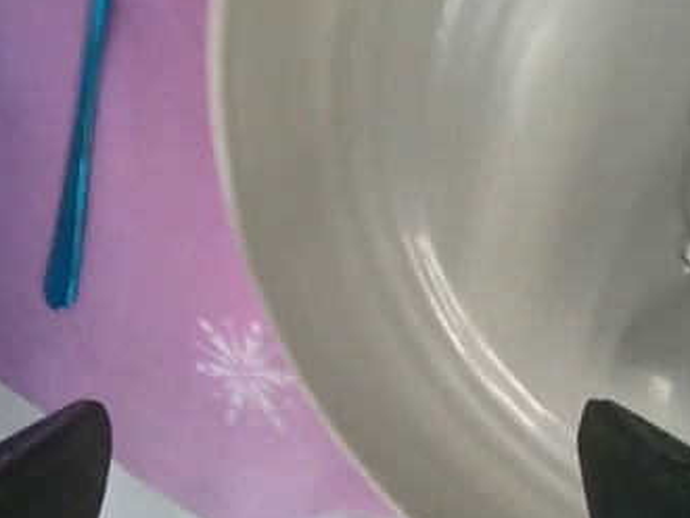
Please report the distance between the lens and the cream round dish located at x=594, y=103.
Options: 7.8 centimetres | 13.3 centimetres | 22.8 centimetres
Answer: 13.3 centimetres
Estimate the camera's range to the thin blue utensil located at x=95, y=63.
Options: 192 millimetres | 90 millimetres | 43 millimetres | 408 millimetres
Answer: 192 millimetres
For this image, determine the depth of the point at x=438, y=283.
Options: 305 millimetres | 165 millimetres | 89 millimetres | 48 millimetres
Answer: 165 millimetres
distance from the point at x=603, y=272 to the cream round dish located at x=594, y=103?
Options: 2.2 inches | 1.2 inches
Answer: 1.2 inches
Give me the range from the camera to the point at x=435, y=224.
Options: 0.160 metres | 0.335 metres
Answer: 0.160 metres
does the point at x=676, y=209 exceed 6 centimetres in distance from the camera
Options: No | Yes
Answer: Yes
